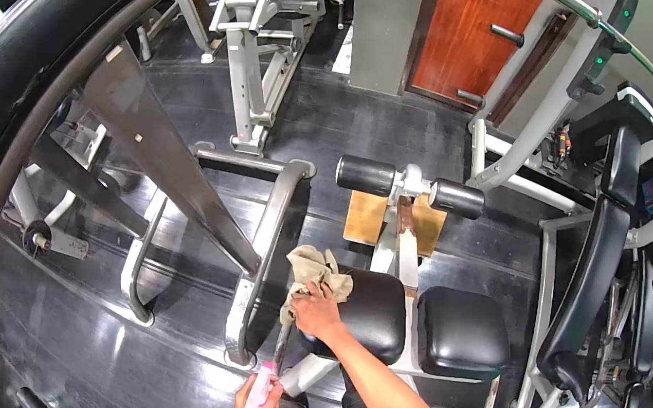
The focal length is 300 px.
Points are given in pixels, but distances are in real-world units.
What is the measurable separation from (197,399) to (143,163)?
4.423 feet

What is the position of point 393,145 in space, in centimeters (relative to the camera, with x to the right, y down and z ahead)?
(36.9, -32.9, 161.3)

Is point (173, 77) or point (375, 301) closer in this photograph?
point (375, 301)

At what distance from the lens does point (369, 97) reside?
178.7 cm

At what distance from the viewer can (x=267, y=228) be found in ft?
4.264

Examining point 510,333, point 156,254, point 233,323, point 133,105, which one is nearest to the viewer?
point 133,105

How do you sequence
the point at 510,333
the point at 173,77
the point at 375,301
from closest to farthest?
the point at 375,301, the point at 510,333, the point at 173,77

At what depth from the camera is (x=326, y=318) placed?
0.518 m

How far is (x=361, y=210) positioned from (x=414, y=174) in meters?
0.331

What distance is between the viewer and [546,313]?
1.191 metres

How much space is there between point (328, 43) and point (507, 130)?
1346 mm

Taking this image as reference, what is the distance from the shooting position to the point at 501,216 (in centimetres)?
145.2

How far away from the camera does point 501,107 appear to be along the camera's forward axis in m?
1.581

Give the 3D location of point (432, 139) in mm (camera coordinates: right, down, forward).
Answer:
(608, -383, 1630)

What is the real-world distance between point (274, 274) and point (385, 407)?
110.4 centimetres

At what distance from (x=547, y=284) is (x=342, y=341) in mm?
1467

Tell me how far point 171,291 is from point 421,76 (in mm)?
1887

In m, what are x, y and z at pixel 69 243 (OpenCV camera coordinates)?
(-1.590, 0.178, 1.333)

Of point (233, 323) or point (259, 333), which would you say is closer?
point (233, 323)

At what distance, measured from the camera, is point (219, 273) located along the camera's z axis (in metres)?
1.436

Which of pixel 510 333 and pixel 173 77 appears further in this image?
pixel 173 77

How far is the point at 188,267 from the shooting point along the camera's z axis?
1.461m

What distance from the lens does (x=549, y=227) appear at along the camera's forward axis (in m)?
1.408
